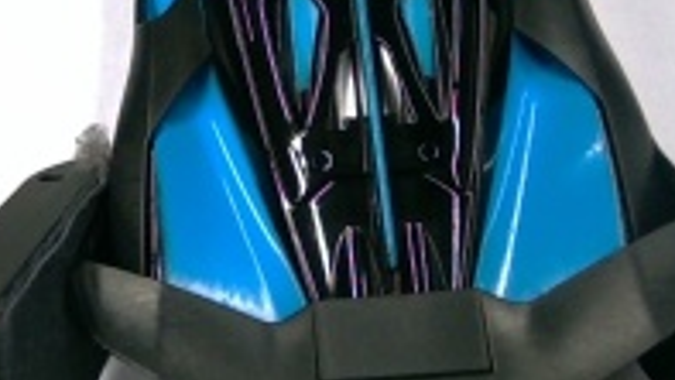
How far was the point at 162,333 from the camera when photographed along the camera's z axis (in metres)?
0.066

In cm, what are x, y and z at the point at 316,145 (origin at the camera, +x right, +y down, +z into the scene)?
(-0.2, -0.5, 7.7)

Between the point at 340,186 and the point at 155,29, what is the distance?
31 mm

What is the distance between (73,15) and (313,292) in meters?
0.088

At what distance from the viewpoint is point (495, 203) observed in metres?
0.076

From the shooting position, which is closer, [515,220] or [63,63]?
[515,220]

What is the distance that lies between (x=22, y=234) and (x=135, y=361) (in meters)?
0.017

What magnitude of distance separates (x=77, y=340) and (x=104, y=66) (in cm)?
6.7

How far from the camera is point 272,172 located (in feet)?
0.252

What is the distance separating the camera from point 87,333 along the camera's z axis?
7.7 centimetres

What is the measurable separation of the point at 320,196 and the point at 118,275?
2.1 centimetres

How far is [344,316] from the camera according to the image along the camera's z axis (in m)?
0.067

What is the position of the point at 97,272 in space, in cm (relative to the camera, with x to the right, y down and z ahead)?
(-2.3, 0.8, 7.0)

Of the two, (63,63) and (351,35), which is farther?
(63,63)

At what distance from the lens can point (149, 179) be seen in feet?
0.254

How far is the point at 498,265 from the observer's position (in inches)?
2.90

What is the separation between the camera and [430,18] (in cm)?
8.2

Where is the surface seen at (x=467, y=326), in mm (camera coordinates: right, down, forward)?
(11, 12, 66)

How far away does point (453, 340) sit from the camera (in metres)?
0.066
